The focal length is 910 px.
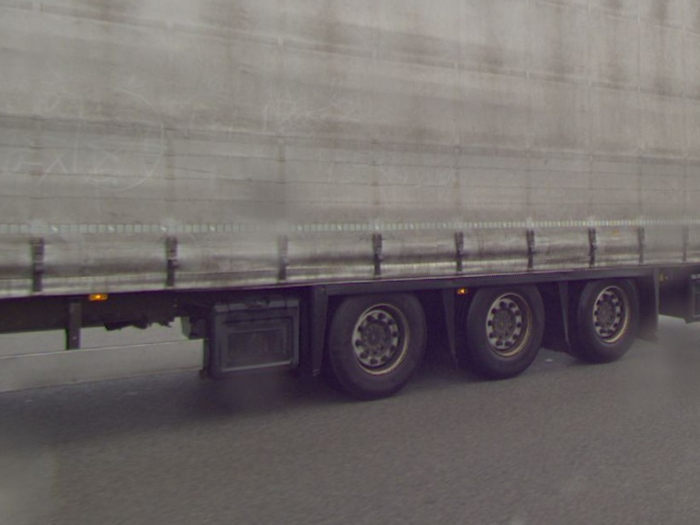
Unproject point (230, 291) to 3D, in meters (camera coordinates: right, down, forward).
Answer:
(-0.79, 0.18, 6.41)

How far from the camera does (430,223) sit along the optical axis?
277 inches

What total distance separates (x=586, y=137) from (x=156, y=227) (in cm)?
393

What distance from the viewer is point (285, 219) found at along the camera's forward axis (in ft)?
21.0

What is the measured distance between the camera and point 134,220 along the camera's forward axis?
5846 millimetres

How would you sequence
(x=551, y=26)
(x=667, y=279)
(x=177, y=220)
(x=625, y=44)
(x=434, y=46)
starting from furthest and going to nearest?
(x=667, y=279) → (x=625, y=44) → (x=551, y=26) → (x=434, y=46) → (x=177, y=220)

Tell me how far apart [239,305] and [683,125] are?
16.2 ft

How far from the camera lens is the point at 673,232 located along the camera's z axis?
8709mm

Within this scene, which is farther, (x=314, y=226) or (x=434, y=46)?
(x=434, y=46)

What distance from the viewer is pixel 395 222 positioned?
6.85 meters

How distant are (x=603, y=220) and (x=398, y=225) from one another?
7.48 ft

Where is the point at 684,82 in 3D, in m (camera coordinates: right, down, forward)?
(3.36, -1.74, 8.70)

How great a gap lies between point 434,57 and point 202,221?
2266 millimetres

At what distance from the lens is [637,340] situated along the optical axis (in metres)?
8.44

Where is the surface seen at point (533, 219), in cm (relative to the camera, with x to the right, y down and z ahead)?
(157, -35, 762)

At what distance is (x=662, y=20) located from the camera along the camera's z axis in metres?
8.51

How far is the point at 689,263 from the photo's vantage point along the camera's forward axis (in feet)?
31.8

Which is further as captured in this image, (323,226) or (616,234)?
(616,234)

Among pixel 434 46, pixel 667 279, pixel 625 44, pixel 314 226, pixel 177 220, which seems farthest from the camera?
pixel 667 279

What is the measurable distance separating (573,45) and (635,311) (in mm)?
2568

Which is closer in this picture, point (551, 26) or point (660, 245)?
point (551, 26)

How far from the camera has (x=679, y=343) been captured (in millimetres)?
9114

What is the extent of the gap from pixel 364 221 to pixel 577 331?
261 cm
